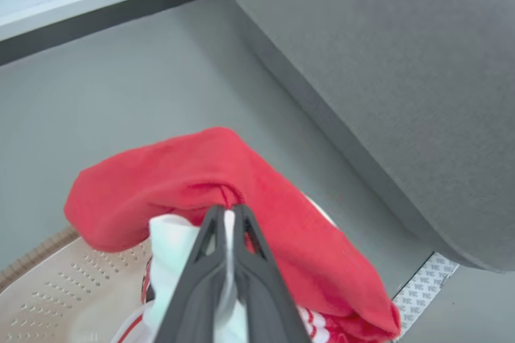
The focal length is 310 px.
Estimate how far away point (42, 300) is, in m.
0.274
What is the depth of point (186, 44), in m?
0.557
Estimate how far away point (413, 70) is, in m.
0.281
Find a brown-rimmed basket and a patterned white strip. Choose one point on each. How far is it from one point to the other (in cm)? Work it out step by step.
Brown-rimmed basket: pixel (27, 302), depth ~ 25.9 cm
Patterned white strip: pixel (420, 292), depth ~ 45.2 cm
Gap across the image ~ 46.9 cm
Depth gap = 45.2 - 25.9 = 19.3 cm
Straight-line distance = sqrt(gap across the image**2 + depth gap**2) = sqrt(46.9**2 + 19.3**2) = 50.7 cm
